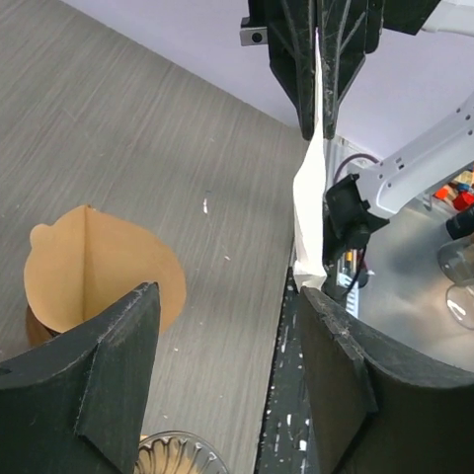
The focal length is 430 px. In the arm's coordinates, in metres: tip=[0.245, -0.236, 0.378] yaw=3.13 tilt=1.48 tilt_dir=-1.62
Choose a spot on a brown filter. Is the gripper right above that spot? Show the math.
Brown filter: pixel (96, 256)
Where the gripper would land: (88, 445)
Error right in the picture ≈ -0.038 m
Error up in the picture ≈ 0.104 m
Picture right, in the arm's axes = (cos(yaw), sin(yaw)) = (cos(3.13), sin(3.13)) = (-1.000, 0.012)
Picture up, in the arm's axes = (-sin(yaw), cos(yaw)) = (-0.012, -1.000)
Move = error right × picture right + error up × picture up = -0.038 × (-1.000, 0.012) + 0.104 × (-0.012, -1.000) = (0.037, -0.104) m
Target = tip + move = (0.245, -0.236) + (0.037, -0.104) = (0.282, -0.340) m
Distance to move = √(0.037² + (-0.104)²) = 0.110 m
Lined up (within 0.02 m)? 0.110 ≥ 0.02, so no
